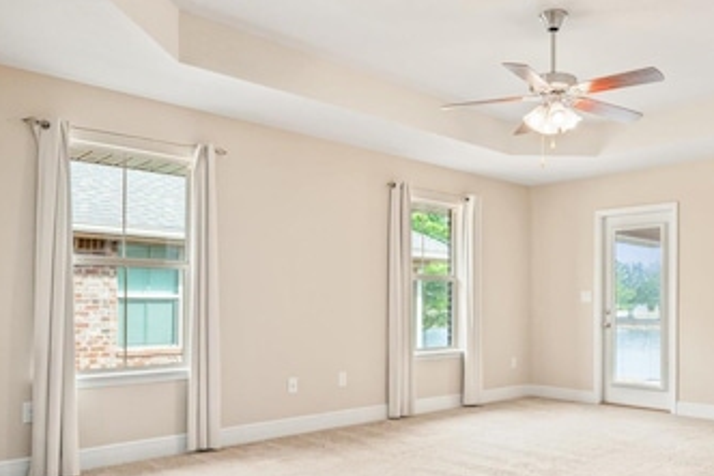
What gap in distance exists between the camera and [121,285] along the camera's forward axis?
534 centimetres

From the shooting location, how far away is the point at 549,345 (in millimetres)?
7972

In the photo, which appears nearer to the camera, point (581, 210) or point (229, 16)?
point (229, 16)

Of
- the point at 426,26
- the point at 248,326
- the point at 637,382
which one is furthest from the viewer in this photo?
the point at 637,382

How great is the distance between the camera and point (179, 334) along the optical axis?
18.2ft

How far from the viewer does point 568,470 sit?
4431 millimetres

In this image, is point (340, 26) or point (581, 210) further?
point (581, 210)

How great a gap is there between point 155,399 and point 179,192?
5.34ft

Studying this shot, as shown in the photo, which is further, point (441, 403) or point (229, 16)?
point (441, 403)

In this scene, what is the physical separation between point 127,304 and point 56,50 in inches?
72.3

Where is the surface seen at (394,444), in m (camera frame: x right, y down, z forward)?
(0.32, 1.72, 5.44)

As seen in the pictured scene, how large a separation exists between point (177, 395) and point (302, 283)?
144 cm

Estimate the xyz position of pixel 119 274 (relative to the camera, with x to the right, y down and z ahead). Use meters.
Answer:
(-1.74, 0.30, 5.32)

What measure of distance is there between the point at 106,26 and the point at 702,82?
4.44 metres

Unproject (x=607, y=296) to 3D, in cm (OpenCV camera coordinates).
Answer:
(293, 67, 746)

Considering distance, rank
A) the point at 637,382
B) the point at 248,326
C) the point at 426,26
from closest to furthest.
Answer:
the point at 426,26 → the point at 248,326 → the point at 637,382

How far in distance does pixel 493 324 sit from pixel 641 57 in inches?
148

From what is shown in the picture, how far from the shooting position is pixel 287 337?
6023 mm

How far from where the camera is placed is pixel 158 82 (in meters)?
5.07

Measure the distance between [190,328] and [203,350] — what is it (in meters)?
0.21

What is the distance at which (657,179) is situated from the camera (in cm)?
700

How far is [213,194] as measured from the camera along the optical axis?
5.62m

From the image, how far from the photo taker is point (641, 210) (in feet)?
23.3
